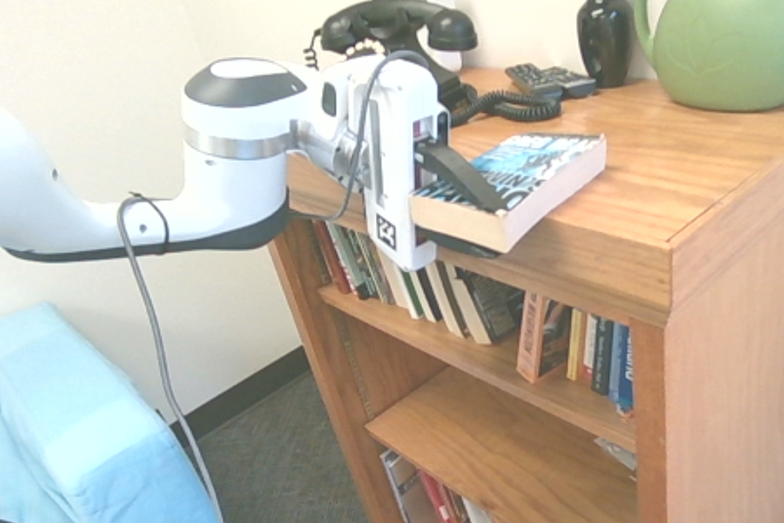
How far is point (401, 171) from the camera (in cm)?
61.7
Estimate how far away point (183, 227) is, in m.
0.640
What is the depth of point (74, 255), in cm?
57.0
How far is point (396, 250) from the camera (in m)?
0.690
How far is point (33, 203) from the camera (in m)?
0.509
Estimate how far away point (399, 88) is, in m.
0.564
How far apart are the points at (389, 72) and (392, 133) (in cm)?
5.2
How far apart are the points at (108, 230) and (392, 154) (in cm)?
24.8
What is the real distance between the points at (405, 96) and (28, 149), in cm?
27.7
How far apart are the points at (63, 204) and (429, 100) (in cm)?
29.9
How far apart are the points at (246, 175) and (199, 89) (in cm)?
8.2
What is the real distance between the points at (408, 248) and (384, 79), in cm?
16.5
